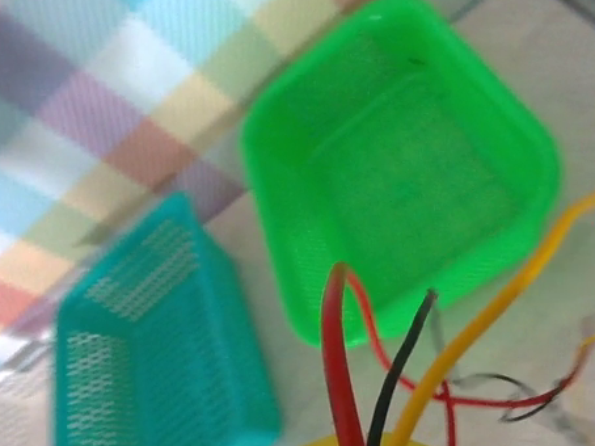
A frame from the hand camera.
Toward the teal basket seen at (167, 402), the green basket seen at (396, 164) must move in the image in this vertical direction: down.
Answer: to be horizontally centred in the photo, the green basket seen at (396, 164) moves left.
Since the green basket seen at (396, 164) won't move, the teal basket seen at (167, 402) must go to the right in the image to meet it.
